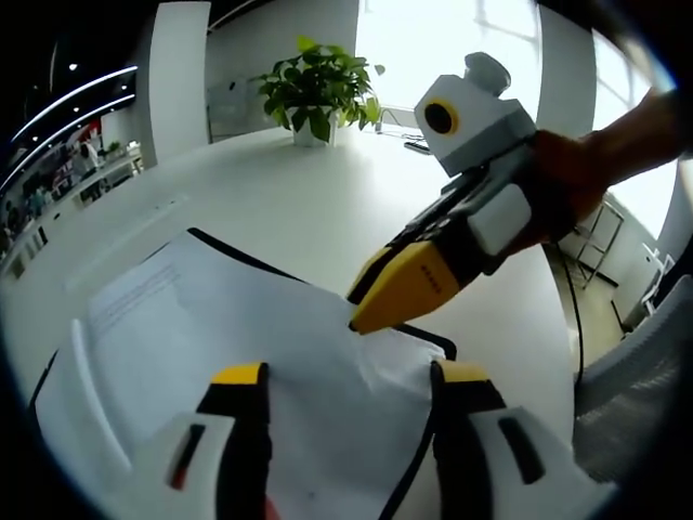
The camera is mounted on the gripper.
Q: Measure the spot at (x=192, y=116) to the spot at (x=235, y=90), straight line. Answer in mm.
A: Around 721 mm, point to point.
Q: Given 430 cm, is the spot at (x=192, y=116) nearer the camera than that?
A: yes
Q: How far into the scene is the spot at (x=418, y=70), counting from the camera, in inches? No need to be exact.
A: Looks like 60 in.
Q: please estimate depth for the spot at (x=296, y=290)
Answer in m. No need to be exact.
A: The depth is 0.17 m.
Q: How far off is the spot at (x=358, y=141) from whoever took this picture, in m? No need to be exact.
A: I'd say 0.72 m.
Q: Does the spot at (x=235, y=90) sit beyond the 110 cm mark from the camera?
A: yes
